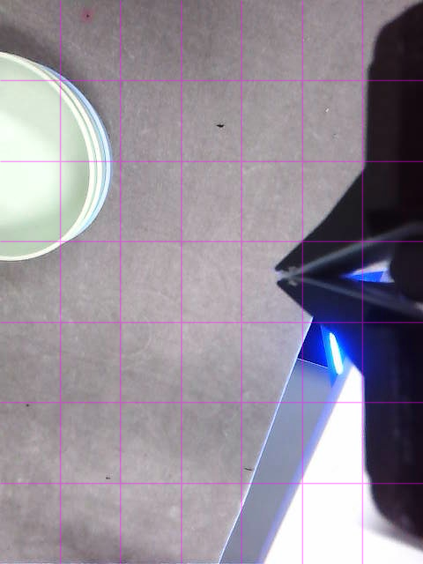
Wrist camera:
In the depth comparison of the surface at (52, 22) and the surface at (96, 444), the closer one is the surface at (52, 22).
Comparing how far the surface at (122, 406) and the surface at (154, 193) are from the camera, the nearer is the surface at (154, 193).
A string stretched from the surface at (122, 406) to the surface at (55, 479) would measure 13.4 cm.
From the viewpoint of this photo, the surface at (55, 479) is 45.7 cm away.
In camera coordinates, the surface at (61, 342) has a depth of 40.2 cm.
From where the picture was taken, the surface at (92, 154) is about 27.1 cm away.
